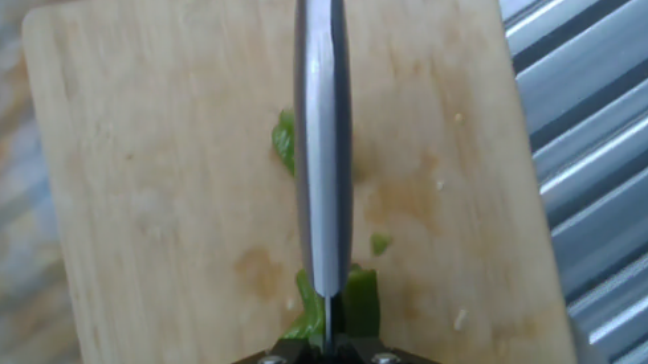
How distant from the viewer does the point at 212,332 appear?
0.966 feet

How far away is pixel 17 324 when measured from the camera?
1.027 ft

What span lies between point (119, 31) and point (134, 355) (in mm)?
160

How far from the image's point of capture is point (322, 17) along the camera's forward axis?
146mm

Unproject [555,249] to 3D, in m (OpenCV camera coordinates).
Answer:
(0.121, 0.035, 0.310)

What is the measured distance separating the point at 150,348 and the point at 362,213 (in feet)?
0.402

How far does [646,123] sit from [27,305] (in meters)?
0.335

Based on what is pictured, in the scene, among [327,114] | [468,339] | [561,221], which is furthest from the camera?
[561,221]

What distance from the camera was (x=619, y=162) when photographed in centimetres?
31.2

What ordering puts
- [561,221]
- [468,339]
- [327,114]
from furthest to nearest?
[561,221], [468,339], [327,114]

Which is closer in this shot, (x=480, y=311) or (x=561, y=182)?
(x=480, y=311)

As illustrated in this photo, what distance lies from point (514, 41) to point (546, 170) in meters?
0.070

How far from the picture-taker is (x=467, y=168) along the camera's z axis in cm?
29.4

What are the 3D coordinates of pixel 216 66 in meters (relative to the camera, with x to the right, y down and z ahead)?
(-0.053, -0.057, 0.299)

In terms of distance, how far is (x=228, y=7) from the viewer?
30.1 centimetres

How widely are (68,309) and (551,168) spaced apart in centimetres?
26.1

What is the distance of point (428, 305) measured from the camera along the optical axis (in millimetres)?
292

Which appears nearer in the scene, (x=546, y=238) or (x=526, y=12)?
(x=546, y=238)

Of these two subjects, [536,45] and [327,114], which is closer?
[327,114]

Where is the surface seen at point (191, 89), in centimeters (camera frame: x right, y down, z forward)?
(-6.6, -4.6, 29.9)

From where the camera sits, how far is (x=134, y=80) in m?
0.300

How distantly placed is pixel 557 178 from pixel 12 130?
28.5cm

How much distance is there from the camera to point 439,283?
0.958ft
